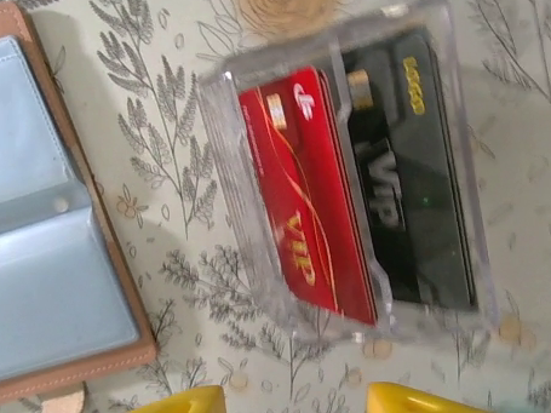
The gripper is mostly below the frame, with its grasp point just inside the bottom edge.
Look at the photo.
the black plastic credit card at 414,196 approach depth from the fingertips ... 0.07 m
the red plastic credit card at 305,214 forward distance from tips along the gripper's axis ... 0.09 m
